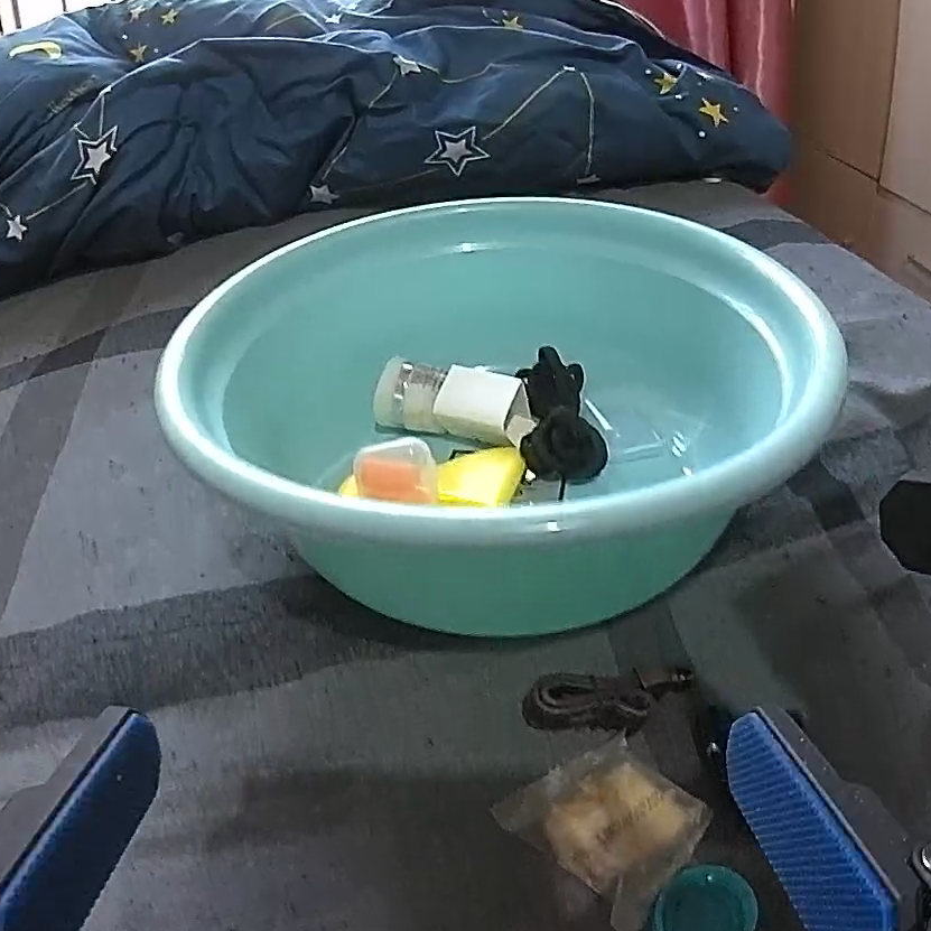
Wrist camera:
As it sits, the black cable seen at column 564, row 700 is 1.7 cm tall.
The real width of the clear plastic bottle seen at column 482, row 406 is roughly 3.5 cm.
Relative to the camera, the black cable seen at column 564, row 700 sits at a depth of 21.2 cm.
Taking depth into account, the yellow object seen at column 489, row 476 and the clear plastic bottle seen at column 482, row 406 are 3.9 cm apart.
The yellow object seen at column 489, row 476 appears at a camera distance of 30.5 cm.
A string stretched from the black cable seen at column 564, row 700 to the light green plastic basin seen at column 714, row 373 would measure 18.5 cm.
